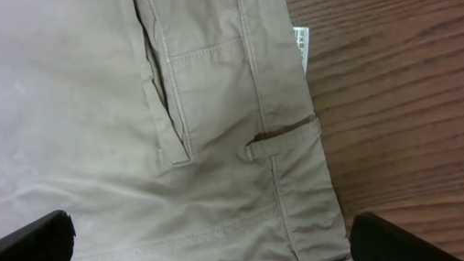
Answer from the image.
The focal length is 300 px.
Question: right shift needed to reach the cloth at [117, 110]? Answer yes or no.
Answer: no

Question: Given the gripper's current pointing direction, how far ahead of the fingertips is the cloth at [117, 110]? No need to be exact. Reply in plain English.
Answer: The forward distance from the fingertips along the gripper's pointing direction to the cloth at [117, 110] is 14 cm.

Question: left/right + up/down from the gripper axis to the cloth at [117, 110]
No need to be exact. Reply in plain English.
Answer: The alignment correction needed for the cloth at [117, 110] in the gripper's frame is 8 cm left and 2 cm down.

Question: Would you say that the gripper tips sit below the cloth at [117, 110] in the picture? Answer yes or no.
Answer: Yes.

